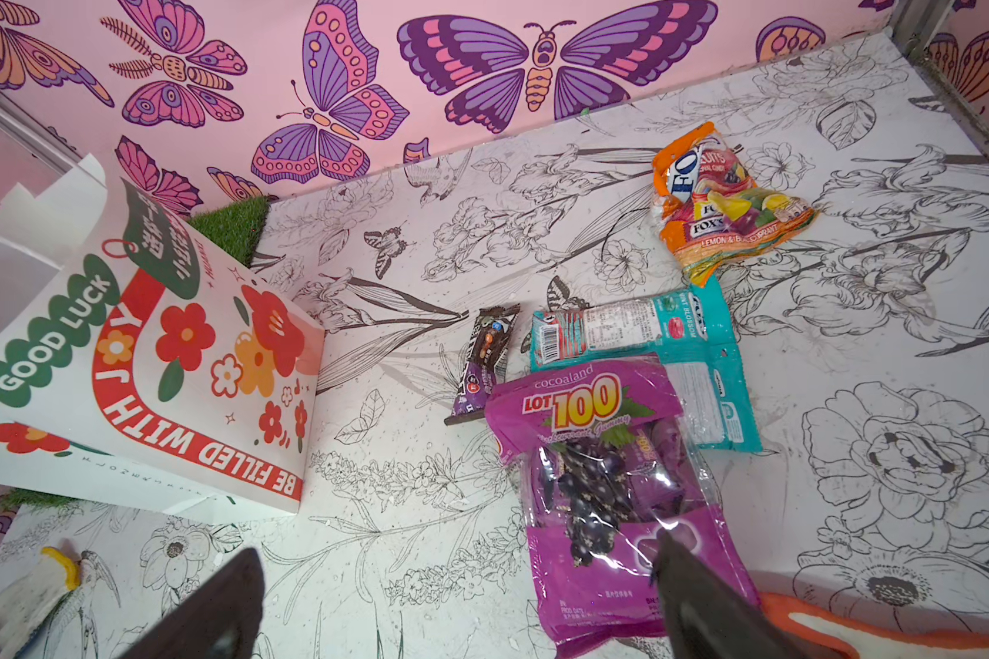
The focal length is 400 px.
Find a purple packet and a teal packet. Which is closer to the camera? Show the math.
Purple packet: at (486, 358), depth ≈ 38.6 cm
Teal packet: at (677, 326), depth ≈ 32.5 cm
Comparison: 32.5 < 38.6
Closer to the camera: teal packet
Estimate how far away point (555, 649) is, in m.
0.284
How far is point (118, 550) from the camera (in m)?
0.460
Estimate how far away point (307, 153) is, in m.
0.659
